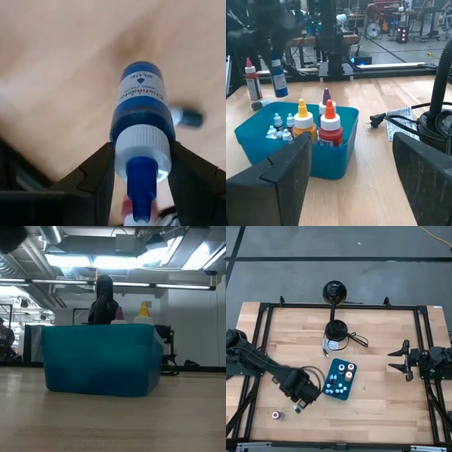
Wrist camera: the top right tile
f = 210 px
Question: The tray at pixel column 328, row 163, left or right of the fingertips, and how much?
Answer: About 1.9 cm to the left, I think.

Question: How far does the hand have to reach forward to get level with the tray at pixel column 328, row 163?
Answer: Roughly 14.6 cm.

